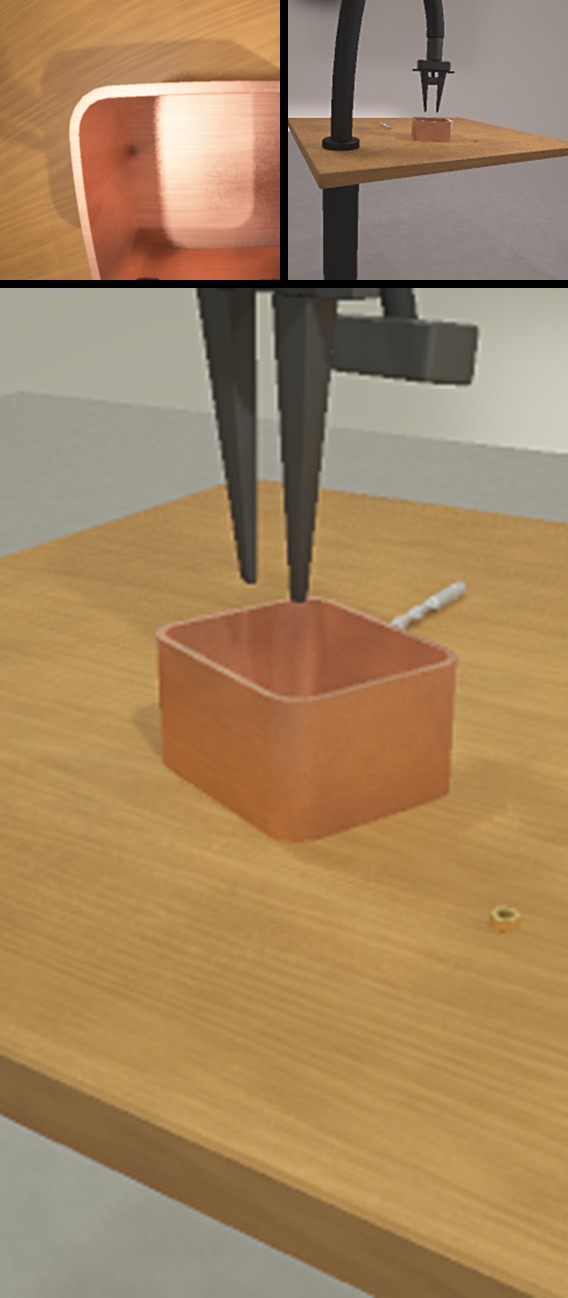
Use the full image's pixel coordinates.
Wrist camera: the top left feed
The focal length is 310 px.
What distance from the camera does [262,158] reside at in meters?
0.15

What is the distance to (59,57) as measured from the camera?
7.27 inches

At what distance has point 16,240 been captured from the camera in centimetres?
21.6

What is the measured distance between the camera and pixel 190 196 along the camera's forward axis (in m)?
0.17

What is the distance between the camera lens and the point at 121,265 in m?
0.15

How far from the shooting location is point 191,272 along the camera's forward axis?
0.15m

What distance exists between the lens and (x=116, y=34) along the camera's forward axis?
172mm

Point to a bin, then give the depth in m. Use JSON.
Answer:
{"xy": [227, 192], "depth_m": 0.163}

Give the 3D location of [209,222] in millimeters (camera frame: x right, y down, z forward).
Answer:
(37, 46, 168)

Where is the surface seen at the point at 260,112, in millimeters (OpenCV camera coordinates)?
(61, -14, 152)

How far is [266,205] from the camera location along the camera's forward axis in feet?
0.52
